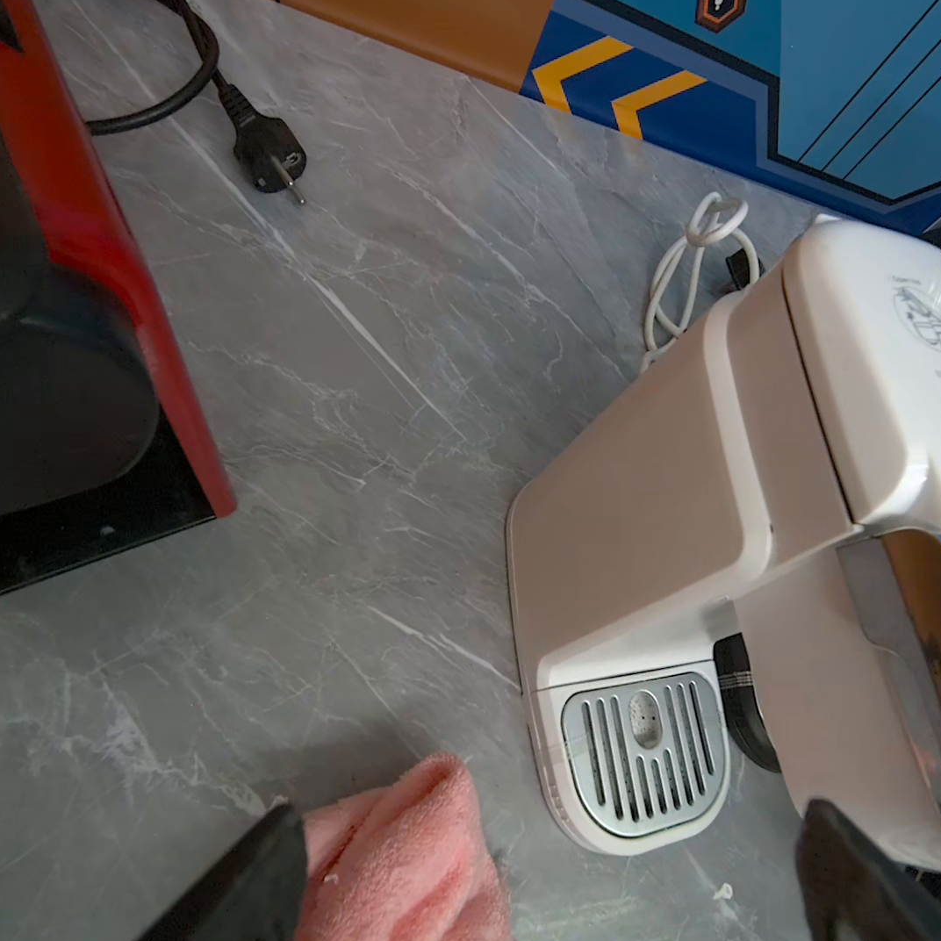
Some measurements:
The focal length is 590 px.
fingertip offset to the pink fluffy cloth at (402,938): 6 cm to the left / 15 cm down / 7 cm forward.
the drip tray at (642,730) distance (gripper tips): 26 cm.
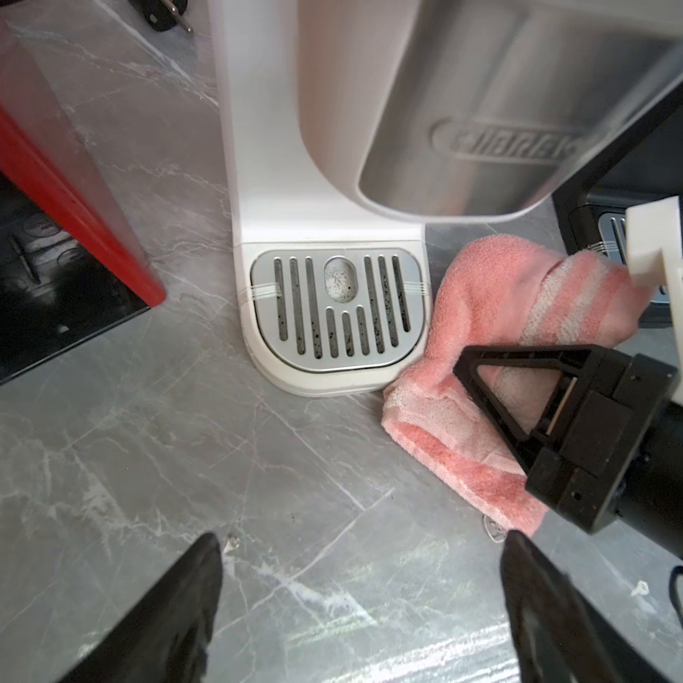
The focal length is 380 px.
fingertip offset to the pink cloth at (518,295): 9 cm to the right / 1 cm up / 14 cm forward.
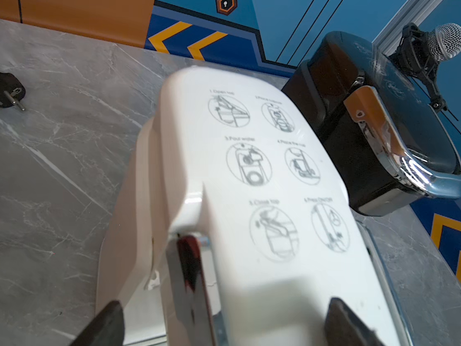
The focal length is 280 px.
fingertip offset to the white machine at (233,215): 0 cm to the right / 2 cm up / 3 cm forward.
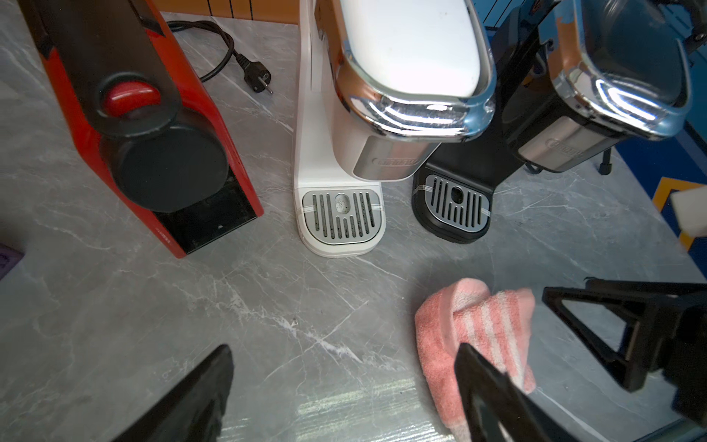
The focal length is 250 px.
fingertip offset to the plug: 13 cm to the left / 10 cm up / 36 cm forward.
